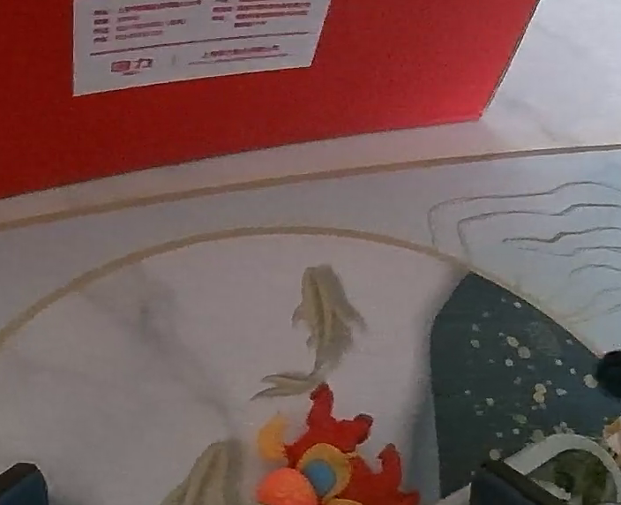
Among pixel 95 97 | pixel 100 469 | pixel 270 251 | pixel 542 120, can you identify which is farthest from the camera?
pixel 542 120

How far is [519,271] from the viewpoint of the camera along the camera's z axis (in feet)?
0.76

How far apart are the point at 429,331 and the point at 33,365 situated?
4.70 inches

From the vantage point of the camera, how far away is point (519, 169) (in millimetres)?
274

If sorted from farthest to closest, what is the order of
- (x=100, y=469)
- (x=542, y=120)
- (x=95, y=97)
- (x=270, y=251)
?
(x=542, y=120) > (x=270, y=251) > (x=95, y=97) > (x=100, y=469)

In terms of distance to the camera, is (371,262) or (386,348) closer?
(386,348)

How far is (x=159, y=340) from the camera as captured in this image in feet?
0.60

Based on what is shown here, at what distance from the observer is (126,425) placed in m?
0.16

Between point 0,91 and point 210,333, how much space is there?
0.306 feet

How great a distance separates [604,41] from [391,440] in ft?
1.13

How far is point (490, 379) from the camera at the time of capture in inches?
7.82

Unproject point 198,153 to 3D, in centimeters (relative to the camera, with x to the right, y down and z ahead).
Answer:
(-3.9, -3.5, 23.0)

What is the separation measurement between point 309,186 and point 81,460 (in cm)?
12.6

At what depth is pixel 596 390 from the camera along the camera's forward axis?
204 millimetres

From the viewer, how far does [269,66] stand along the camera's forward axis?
0.691 ft

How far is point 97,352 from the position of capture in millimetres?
175

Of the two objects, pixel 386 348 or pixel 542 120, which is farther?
pixel 542 120

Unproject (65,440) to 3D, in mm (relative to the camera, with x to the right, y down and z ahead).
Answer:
(-63, 48, 156)

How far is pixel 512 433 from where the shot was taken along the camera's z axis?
0.19 meters

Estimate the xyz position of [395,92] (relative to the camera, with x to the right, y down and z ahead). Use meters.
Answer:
(0.033, -0.062, 0.249)

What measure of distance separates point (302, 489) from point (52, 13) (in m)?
0.14

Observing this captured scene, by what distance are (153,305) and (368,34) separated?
11.6cm

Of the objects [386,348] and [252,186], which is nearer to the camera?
[386,348]
